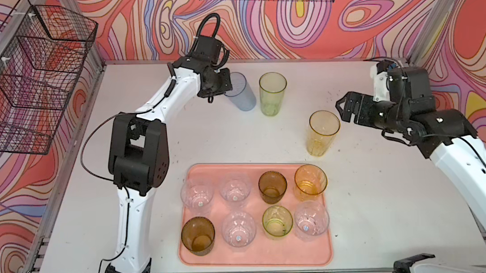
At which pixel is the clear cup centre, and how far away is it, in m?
(312, 220), 0.853 m
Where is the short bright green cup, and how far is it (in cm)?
(277, 216), 84.6 cm
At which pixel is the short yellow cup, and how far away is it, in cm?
(310, 181), 91.7 cm
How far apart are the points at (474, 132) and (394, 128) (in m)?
0.135
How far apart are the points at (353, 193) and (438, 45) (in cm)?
61.0
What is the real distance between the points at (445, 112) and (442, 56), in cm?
67.6
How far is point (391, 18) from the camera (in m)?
1.140
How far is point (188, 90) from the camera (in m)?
0.686
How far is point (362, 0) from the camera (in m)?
1.078
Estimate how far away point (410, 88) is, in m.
0.575
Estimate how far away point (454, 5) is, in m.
1.038
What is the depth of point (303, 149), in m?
0.997
